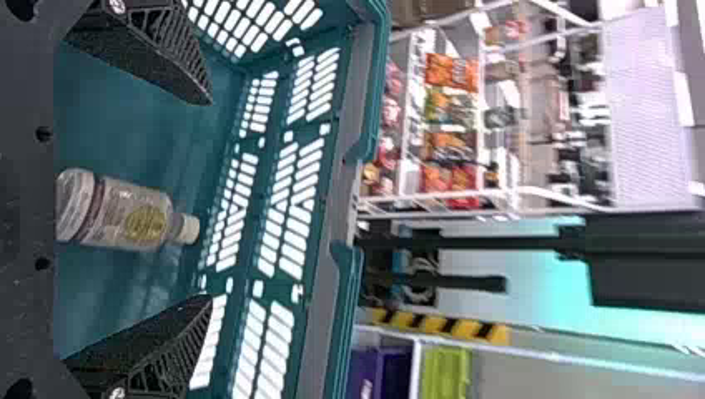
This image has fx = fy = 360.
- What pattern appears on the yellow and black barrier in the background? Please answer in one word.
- Stripes
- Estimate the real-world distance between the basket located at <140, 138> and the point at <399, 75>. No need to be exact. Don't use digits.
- Fifty-six inches.
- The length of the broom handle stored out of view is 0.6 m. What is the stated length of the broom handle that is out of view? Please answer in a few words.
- 0.6 m
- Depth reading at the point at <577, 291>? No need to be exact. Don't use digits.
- Sixty-seven inches.
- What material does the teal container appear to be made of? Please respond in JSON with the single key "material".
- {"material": "plastic"}
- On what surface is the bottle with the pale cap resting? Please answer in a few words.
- The inside of a teal basket
